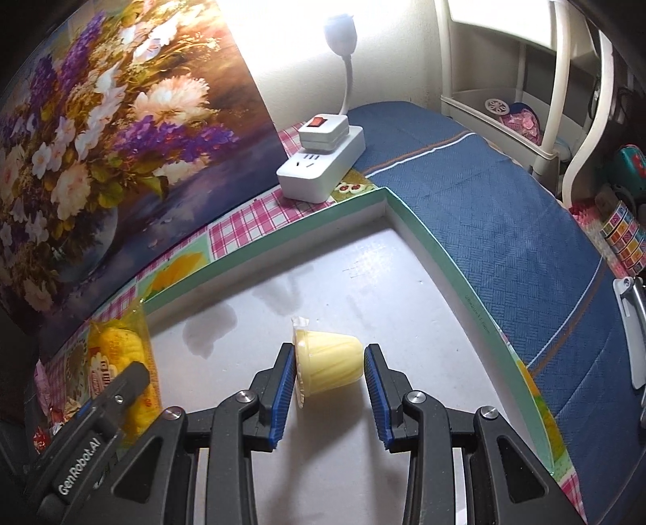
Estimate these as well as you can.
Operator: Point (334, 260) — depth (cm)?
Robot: 18.9
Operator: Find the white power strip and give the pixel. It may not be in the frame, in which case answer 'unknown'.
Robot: (323, 161)
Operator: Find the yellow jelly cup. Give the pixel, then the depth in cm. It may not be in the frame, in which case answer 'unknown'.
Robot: (329, 357), 11.6 centimetres
